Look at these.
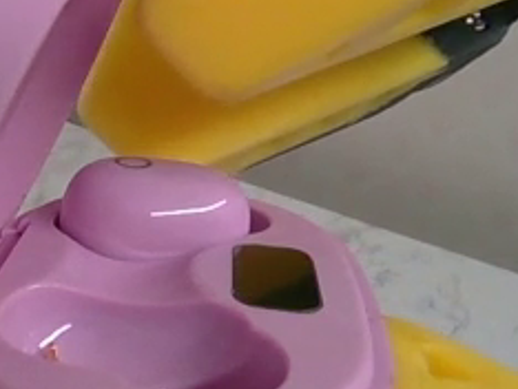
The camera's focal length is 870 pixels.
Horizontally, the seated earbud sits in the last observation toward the left.
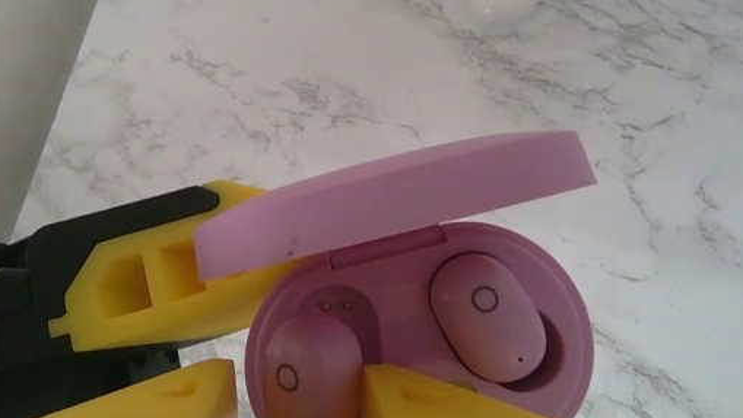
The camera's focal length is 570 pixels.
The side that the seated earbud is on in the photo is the right.
